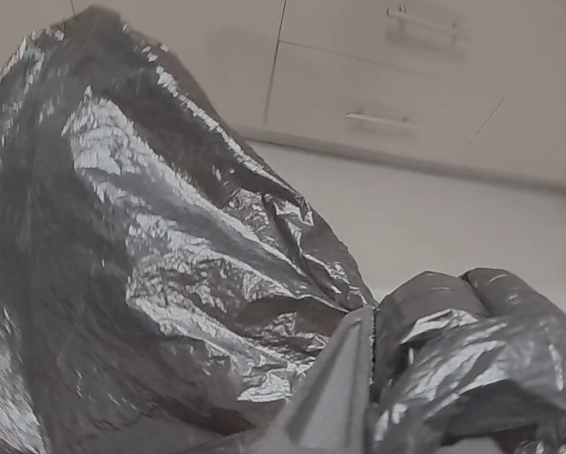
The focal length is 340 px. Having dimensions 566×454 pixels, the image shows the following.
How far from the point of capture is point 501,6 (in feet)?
1.221

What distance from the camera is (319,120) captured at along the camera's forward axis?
654mm

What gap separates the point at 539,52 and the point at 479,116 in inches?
7.19

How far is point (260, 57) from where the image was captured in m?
0.535

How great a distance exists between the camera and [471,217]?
0.801m

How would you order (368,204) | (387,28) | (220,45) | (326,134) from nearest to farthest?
(387,28)
(220,45)
(326,134)
(368,204)

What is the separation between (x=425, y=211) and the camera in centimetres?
79.4

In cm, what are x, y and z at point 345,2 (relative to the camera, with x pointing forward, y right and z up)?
(42.2, 8.0, 32.5)

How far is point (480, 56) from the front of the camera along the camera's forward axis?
18.21 inches

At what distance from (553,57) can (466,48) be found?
17.8 centimetres

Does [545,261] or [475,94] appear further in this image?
[545,261]

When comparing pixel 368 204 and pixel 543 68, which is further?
pixel 368 204

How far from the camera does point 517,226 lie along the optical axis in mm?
805

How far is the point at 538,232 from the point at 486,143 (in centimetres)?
37.3

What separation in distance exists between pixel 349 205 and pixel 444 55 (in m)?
0.399

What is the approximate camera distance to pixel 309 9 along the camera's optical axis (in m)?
0.442

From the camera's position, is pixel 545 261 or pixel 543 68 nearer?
pixel 543 68

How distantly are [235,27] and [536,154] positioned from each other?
73.4cm

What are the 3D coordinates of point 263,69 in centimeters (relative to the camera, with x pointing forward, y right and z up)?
(55.6, -4.2, 26.8)

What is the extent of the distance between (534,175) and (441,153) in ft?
1.005

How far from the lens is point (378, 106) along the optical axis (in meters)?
0.599

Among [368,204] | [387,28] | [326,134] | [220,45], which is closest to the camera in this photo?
[387,28]

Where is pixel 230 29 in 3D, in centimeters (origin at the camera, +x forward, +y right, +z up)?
(49.1, -9.7, 30.6)
